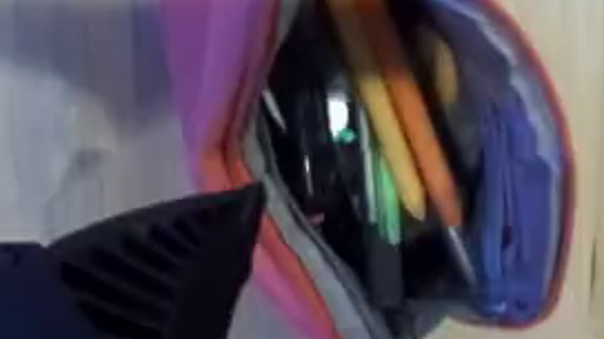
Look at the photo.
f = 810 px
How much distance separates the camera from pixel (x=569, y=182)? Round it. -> 10 in
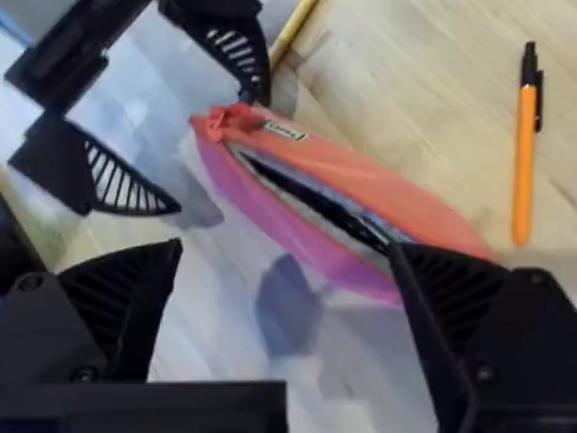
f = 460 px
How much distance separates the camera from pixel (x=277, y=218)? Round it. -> 11 in
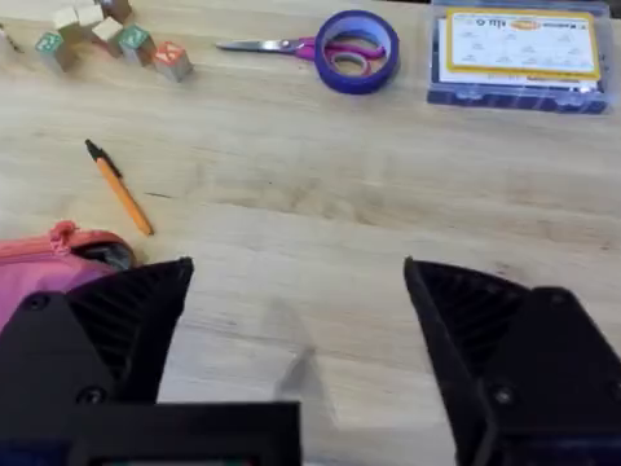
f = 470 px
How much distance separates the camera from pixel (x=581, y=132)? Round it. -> 20 in
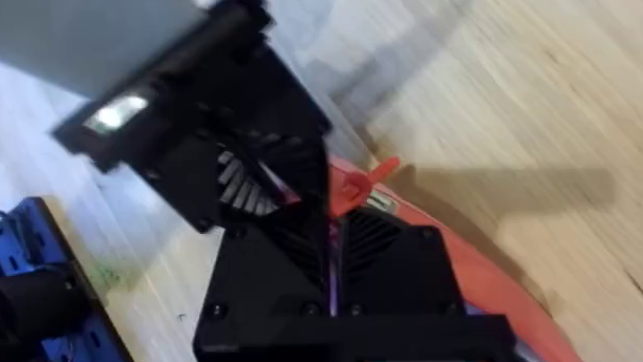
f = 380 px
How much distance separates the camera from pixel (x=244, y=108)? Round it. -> 7 in
